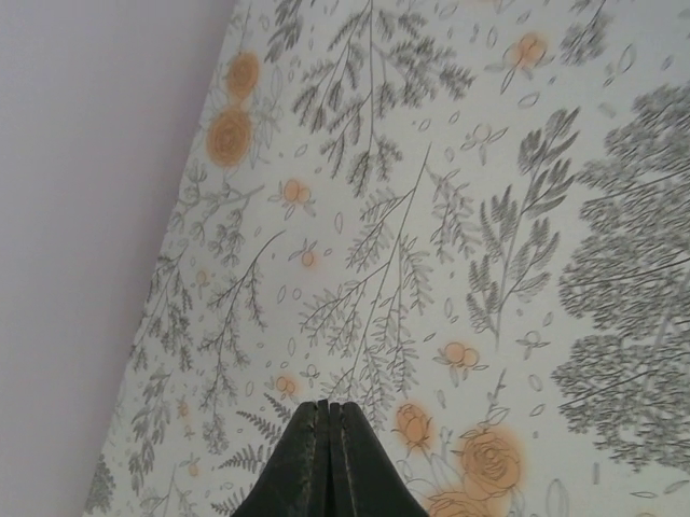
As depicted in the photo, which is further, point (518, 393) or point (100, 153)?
point (100, 153)

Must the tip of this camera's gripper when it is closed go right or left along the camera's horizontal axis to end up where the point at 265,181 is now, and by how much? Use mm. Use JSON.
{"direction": "left", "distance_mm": 46}

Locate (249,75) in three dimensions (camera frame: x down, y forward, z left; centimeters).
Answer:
(-11.7, 29.6, 6.2)

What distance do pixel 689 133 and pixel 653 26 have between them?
0.046m

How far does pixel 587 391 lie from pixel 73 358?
324mm

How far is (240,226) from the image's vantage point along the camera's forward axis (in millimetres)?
299

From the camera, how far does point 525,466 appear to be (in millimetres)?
215

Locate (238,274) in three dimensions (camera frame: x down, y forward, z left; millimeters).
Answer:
(10, 299, 69)

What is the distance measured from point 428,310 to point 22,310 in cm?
24.7

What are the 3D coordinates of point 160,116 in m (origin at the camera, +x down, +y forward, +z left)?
(-0.094, 0.302, 0.123)

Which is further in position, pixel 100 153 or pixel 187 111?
pixel 187 111

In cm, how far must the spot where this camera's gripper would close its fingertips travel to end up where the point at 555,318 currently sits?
14.9

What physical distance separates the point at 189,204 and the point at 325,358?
0.148 m

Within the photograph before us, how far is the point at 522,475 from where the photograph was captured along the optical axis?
215 mm

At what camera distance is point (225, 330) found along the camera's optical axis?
305 mm

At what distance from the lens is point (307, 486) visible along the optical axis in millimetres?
61

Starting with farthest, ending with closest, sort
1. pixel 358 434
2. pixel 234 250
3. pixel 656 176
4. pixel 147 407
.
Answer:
pixel 147 407
pixel 234 250
pixel 656 176
pixel 358 434

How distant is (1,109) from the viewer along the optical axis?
8.83 inches

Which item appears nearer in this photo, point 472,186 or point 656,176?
point 656,176

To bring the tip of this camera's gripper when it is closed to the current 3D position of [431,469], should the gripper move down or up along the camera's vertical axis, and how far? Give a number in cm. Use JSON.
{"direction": "down", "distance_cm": 7.2}

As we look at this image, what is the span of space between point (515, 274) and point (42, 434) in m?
0.344

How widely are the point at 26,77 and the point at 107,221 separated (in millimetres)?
102

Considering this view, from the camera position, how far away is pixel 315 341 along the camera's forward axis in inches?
10.65

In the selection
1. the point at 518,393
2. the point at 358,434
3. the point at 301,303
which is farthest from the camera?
the point at 301,303

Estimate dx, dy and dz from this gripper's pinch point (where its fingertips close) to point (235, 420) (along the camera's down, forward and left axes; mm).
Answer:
(72, 206, 68)

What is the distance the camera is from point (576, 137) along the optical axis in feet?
0.674

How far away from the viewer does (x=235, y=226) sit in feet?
0.987
